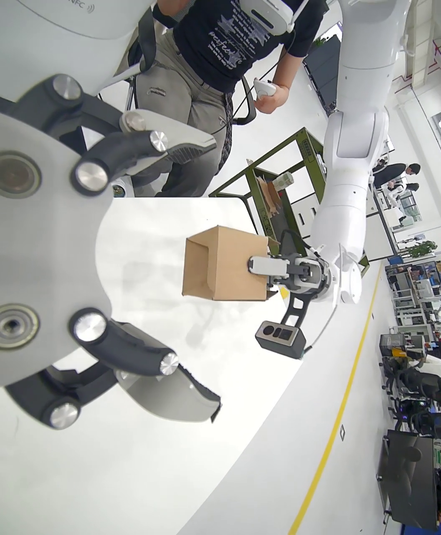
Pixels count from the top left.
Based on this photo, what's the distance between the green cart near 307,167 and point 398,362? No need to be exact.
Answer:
Taking depth into account, the green cart near 307,167 and point 398,362 are 380 cm apart.
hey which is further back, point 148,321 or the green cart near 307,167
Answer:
Seen from the camera, of point 148,321 and the green cart near 307,167 the further one is the green cart near 307,167.
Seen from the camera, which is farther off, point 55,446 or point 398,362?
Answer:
Of point 55,446 and point 398,362, the one sitting further away is point 398,362.
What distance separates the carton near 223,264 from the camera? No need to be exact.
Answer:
The depth of the carton near 223,264 is 22 cm.
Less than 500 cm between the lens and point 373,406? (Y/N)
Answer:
Y
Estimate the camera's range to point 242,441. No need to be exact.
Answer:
Relative to the camera, point 242,441 sits at a depth of 41 cm.
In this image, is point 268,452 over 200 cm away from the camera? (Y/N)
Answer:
N
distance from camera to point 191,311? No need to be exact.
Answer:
In camera coordinates, point 191,311 has a depth of 44 cm.
